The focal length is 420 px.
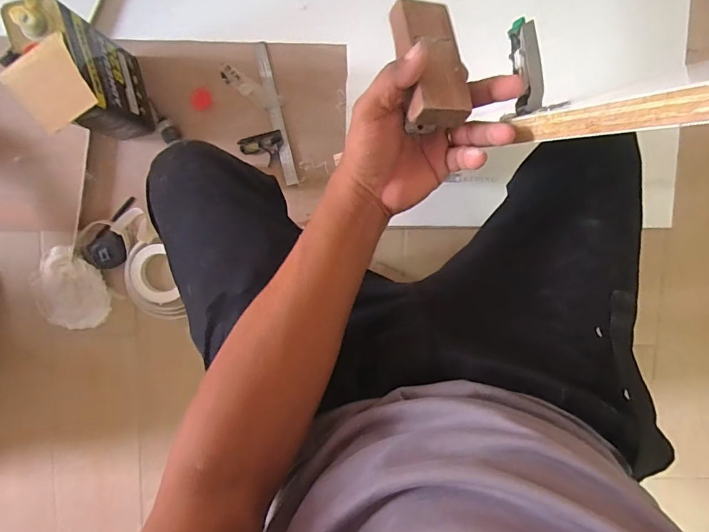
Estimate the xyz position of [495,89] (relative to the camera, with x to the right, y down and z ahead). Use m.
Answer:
(0.113, -0.142, 0.335)

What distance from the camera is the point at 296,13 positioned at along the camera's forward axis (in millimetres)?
891

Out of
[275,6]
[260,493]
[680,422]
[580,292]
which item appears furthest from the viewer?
[680,422]

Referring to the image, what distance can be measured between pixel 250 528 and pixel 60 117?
712 millimetres

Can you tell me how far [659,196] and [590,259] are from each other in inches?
30.32

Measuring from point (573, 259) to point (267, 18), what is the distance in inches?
31.49

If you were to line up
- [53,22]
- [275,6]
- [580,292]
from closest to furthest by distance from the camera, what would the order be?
1. [580,292]
2. [53,22]
3. [275,6]

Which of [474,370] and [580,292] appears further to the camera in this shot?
[580,292]

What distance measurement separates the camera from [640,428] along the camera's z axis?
1.181 feet

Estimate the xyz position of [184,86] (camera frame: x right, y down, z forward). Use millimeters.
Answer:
(-360, -382, 906)

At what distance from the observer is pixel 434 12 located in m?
0.344

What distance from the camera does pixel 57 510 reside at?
1069 millimetres

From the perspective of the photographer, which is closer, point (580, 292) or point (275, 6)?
point (580, 292)

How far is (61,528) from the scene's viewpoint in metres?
1.100

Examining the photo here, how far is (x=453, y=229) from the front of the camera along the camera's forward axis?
970 millimetres

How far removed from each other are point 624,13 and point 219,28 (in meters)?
0.879

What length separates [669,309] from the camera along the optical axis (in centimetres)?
107.7

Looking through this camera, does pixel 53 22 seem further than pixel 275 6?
No

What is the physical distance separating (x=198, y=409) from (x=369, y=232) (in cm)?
18.6

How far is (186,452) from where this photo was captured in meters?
0.277

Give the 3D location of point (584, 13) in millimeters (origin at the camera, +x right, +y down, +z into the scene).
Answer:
(520, -569, 934)

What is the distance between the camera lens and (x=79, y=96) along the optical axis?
69.9cm

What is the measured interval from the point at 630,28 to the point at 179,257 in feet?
3.479
